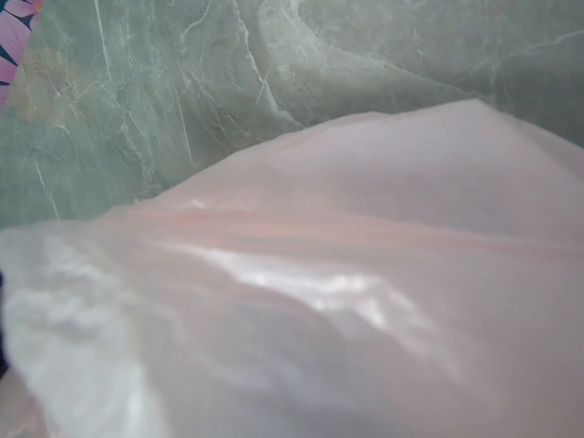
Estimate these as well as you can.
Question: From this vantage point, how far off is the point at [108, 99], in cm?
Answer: 23.6

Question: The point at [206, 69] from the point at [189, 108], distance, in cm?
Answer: 3.2

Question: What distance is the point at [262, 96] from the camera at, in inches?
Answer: 7.1

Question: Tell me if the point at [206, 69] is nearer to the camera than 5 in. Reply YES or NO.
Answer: NO

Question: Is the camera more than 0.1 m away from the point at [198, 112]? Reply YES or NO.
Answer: YES

